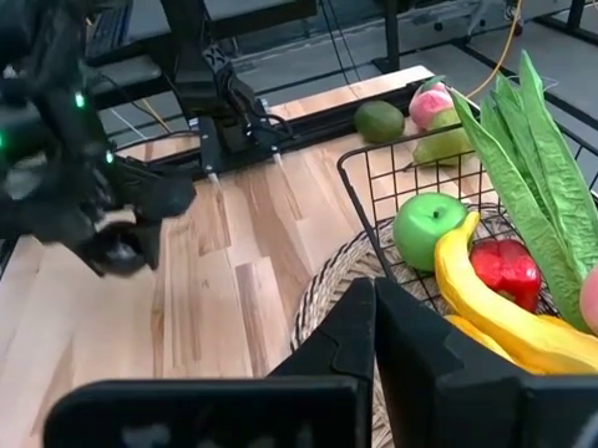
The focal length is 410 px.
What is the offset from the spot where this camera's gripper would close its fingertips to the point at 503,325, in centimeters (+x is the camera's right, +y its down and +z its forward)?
(13.1, 5.7, 17.9)

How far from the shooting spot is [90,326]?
485 mm

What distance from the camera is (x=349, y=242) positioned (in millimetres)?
489

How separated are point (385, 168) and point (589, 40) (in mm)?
3136

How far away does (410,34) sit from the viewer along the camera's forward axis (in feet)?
10.64

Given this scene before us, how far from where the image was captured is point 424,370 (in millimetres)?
62

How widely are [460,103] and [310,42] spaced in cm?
337.3

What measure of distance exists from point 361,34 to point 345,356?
380.5 centimetres

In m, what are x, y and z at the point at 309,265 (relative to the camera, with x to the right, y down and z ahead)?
(0.014, 0.049, 0.481)

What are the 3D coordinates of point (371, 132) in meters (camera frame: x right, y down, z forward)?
(0.114, -0.141, 0.615)

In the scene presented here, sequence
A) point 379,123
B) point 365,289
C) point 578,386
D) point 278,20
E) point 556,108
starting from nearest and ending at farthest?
point 578,386 < point 365,289 < point 379,123 < point 278,20 < point 556,108

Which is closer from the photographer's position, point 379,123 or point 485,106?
point 485,106

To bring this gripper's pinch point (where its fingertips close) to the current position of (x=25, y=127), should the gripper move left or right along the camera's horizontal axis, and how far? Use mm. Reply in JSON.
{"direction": "left", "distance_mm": 220}

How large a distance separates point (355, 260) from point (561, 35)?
3.38 m

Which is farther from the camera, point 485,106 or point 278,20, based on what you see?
point 278,20

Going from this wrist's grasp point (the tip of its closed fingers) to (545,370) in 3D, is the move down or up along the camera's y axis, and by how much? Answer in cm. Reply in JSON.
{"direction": "down", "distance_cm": 8.6}

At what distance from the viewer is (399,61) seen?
107.28 inches

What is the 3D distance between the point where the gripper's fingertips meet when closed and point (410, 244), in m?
0.30

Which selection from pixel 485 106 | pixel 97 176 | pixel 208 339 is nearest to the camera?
pixel 97 176

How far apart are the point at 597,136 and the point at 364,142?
6.413 feet

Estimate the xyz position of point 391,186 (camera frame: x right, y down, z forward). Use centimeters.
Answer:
(13.1, -5.3, 55.4)

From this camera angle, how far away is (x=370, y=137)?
624 millimetres

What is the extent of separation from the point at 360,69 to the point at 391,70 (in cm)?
30.2

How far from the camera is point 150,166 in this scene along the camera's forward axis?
68.1 cm

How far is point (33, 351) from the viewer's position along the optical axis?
18.80 inches

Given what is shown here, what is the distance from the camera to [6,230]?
0.66m
